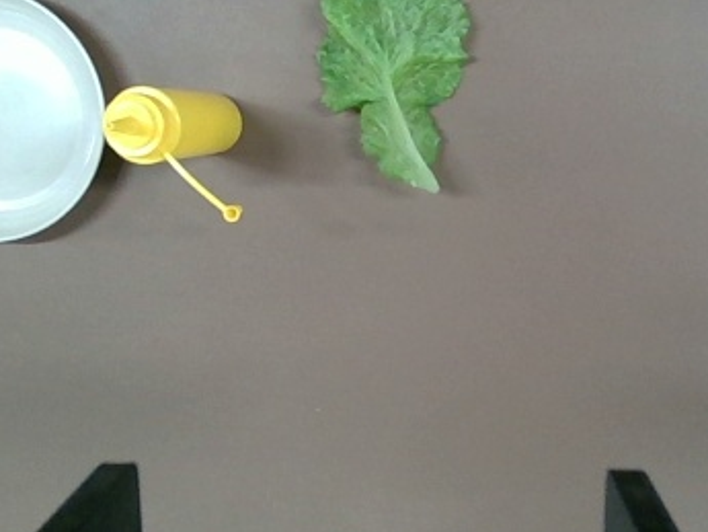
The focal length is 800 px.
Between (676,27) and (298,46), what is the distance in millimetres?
288

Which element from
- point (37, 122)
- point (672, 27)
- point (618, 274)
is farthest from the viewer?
point (37, 122)

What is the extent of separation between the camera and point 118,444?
2.296ft

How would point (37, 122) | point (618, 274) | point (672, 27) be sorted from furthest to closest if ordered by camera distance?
point (37, 122), point (618, 274), point (672, 27)

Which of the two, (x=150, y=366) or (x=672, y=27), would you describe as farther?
(x=150, y=366)

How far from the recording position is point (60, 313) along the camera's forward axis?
26.95 inches

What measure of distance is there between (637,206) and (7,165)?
19.70 inches

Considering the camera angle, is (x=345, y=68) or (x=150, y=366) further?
(x=150, y=366)

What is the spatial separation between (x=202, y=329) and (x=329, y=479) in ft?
0.53

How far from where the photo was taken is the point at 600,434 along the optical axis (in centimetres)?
63.3

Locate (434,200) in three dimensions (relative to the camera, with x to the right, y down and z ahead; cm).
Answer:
(6.3, -5.2, 61.8)

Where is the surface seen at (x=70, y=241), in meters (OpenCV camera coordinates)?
(-0.229, -0.021, 0.671)

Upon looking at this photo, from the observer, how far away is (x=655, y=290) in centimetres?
60.4

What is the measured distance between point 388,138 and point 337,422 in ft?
0.78

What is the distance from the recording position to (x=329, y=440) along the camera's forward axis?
2.198 feet

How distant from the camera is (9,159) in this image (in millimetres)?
658

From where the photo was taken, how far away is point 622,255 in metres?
0.60

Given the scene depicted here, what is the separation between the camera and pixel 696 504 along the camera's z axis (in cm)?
63.1

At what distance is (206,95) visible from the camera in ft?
1.90

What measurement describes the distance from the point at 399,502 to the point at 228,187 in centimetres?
29.2

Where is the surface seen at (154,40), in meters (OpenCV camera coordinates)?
(-0.156, -0.178, 0.627)

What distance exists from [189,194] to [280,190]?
73 mm
